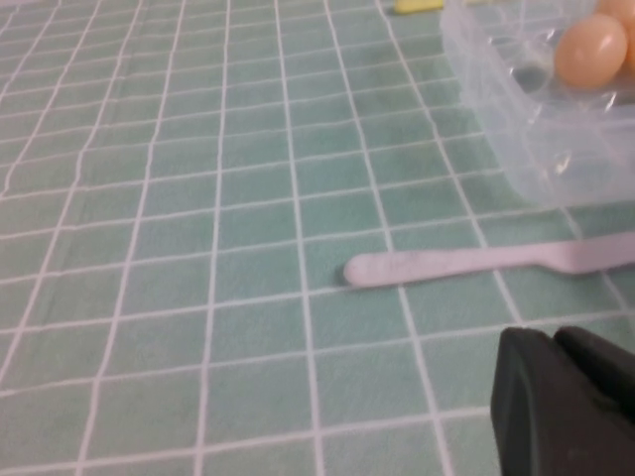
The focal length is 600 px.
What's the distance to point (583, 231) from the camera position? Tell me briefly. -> Point (583, 231) sits about 31.3 centimeters away.
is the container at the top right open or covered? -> open at the top
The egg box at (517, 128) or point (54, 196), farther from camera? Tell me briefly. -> It's point (54, 196).
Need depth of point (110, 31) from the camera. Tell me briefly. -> Around 57.1 centimeters.
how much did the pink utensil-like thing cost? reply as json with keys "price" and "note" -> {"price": null, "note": "can't tell the price from a photo"}
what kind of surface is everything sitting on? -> it's a pale green surface with a grid of white lines, like a tiled top.
